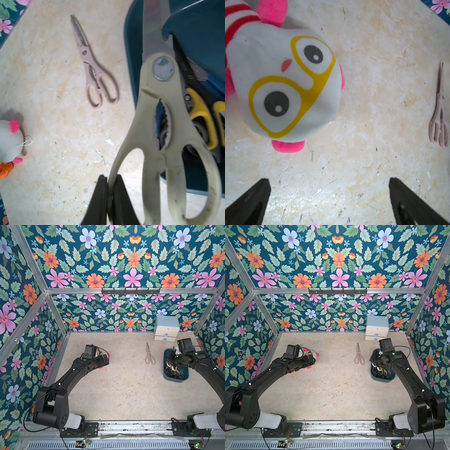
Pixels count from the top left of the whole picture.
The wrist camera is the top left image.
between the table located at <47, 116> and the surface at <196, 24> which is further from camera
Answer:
the table located at <47, 116>
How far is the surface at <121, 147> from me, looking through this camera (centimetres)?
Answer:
8.1 cm
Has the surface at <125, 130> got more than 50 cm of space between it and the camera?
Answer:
no
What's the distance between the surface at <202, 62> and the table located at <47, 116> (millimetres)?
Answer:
359 mm
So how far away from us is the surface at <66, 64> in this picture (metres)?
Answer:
0.298 m
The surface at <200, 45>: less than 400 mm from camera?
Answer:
yes
